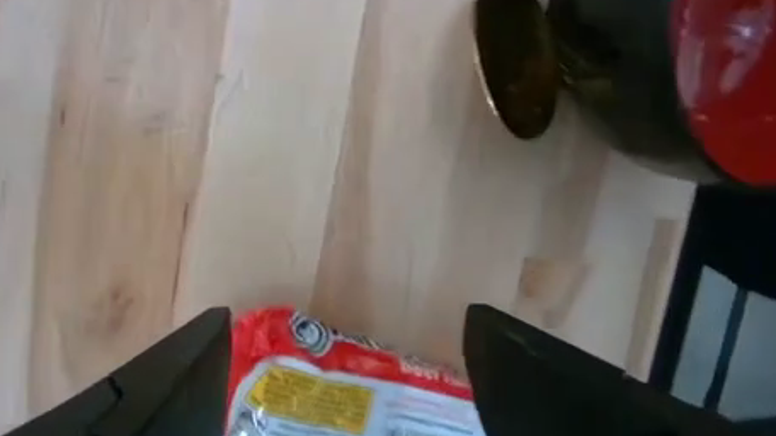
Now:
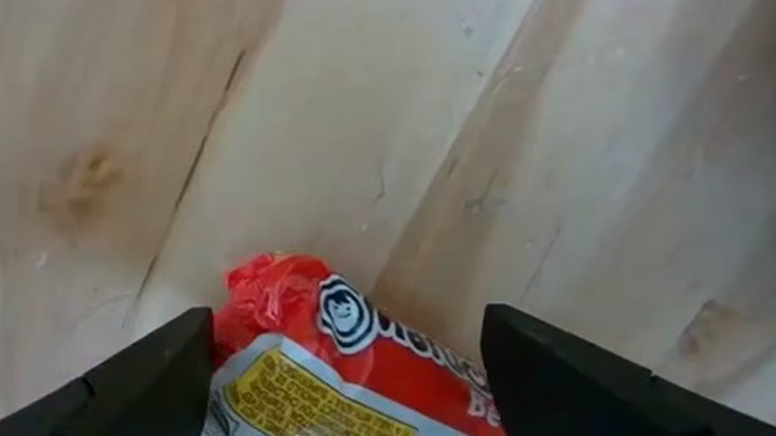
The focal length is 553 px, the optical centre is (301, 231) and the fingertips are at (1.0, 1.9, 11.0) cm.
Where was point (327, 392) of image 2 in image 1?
[315, 381]
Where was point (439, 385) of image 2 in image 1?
[380, 360]
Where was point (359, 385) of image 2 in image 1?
[333, 372]
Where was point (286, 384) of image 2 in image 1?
[289, 383]
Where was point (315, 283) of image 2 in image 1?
[286, 321]
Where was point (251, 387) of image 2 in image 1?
[265, 392]
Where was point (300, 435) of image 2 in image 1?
[305, 412]
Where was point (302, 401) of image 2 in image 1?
[301, 391]
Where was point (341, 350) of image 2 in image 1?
[315, 355]
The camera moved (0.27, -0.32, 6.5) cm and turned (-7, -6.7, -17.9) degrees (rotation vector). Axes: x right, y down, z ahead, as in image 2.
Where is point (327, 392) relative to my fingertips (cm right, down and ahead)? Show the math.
Match in image 1: (315, 381)
Lens distortion: small
Without the rotation = (315, 381) rotated by (7, 6.7, 17.9) degrees = (342, 319)
Shift in y = 319 − 392 = -73 px
Pixels from centre = 319 − 231 = 88 px
Depth = (focal length × move down − pixels from centre × move ahead) ÷ shift = (553 × (-0.32) − 88 × 6.5) ÷ (-73) = (-176.96 − 572) ÷ (-73) = -748.96 ÷ (-73) = 10.3 cm
Right of the camera = (x − centre x) × depth ÷ focal length = (327 − 301) × 10.3 ÷ 553 = 0.5 cm
Down from the camera = (y − centre y) × depth ÷ focal length = (392 − 231) × 10.3 ÷ 553 = 3.0 cm
Offset = (right, down, depth) − fingertips = (0.5, 3.0, 10.3) − (1.0, 1.9, 11.0) = (-0.5, 1.1, -0.7) cm
Is that point where the fingertips would close? yes
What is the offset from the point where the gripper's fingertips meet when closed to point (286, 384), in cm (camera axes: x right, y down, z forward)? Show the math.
Match in image 1: (289, 383)
Lens distortion: small
Without the rotation = (289, 383) rotated by (7, 6.7, 17.9) degrees = (318, 313)
Shift in y = 313 − 384 = -71 px
Pixels from centre = 313 − 231 = 82 px
Depth = (focal length × move down − pixels from centre × move ahead) ÷ shift = (553 × (-0.32) − 82 × 6.5) ÷ (-71) = (-176.96 − 533) ÷ (-71) = -709.96 ÷ (-71) = 10.0 cm
Right of the camera = (x − centre x) × depth ÷ focal length = (286 − 301) × 10.0 ÷ 553 = -0.3 cm
Down from the camera = (y − centre y) × depth ÷ focal length = (384 − 231) × 10.0 ÷ 553 = 2.8 cm
Offset = (right, down, depth) − fingertips = (-0.3, 2.8, 10.0) − (1.0, 1.9, 11.0) = (-1.3, 0.9, -1.0) cm
Is that point where the fingertips would close? yes
